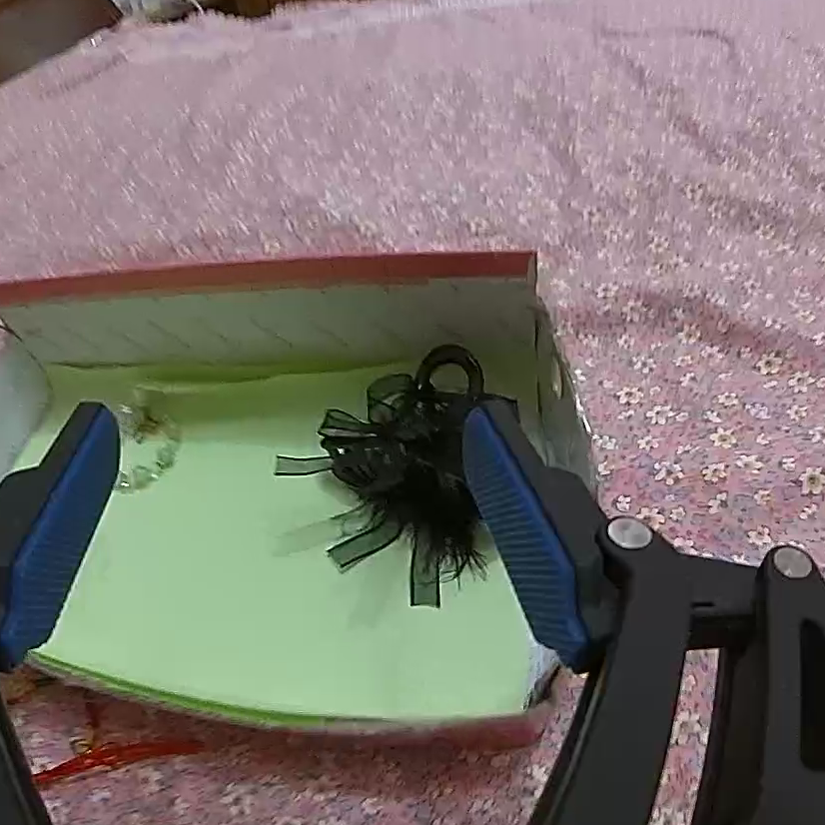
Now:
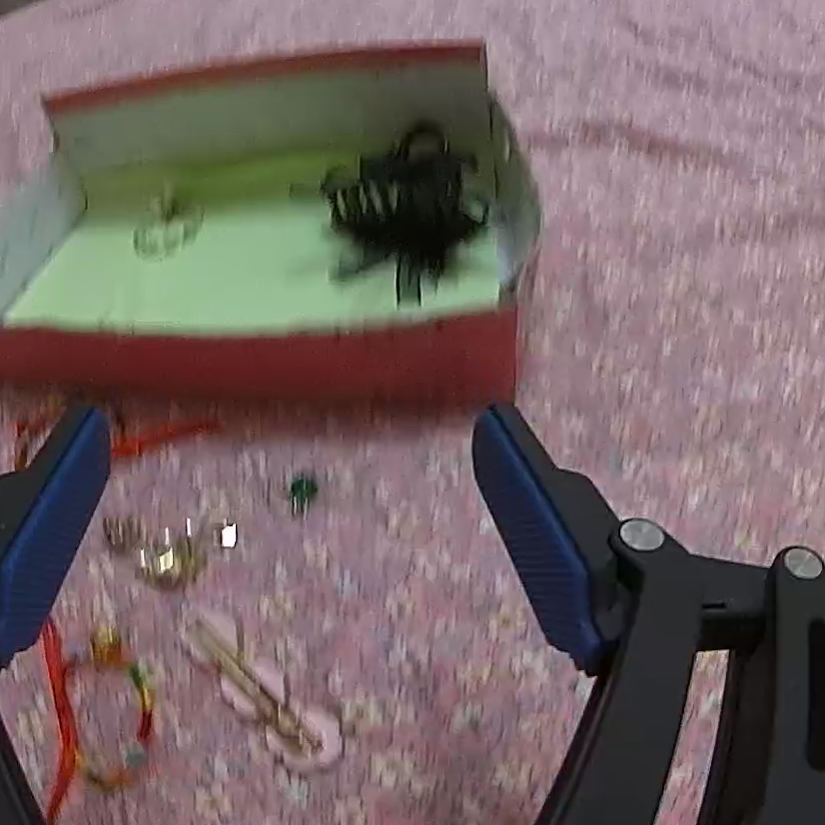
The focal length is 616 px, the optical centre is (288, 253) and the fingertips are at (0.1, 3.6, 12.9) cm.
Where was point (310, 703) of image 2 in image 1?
out of view
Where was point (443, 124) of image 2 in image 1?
[476, 349]
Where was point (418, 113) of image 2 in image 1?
[445, 330]
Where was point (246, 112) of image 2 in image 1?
[230, 317]
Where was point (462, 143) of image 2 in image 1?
[500, 372]
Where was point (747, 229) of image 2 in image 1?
out of view
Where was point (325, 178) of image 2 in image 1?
[325, 419]
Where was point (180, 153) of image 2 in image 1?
[153, 352]
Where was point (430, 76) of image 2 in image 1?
[460, 287]
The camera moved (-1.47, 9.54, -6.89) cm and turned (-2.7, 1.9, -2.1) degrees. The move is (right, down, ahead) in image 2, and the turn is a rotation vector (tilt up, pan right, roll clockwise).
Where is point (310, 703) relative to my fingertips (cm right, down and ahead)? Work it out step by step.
Match in image 1: out of view, so can't triangulate
Depth ≈ 13.9 cm
Right of the camera ≈ 0.6 cm
Down from the camera ≈ 12.7 cm
Offset = (right, down, depth) − fingertips = (0.6, 12.7, 13.9) − (0.1, 3.6, 12.9) = (0.5, 9.1, 1.0) cm
If I closed now, would that point be between the fingertips? no
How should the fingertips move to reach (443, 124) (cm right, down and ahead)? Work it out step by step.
Match in image 1: (476, 349)
Lens distortion: small
Without the rotation = (476, 349) rotated by (2.7, -1.9, 2.1) degrees = (450, 325)
Shift in y = 325 − 124 = 201 px
Pixels from centre = 325 − 253 = 72 px
Depth = (focal length × move down − pixels from centre × move ahead) / shift = (616 × 9.54 − 72 × (-6.89)) / 201 = (5876.64 − (-496.08)) / 201 = 6372.72 / 201 = 31.7 cm
Right of the camera ≈ 8.3 cm
Down from the camera ≈ -6.9 cm
Offset = (right, down, depth) − fingertips = (8.3, -6.9, 31.7) − (0.1, 3.6, 12.9) = (8.2, -10.5, 18.8) cm
If I closed now, would that point be between the fingertips? no
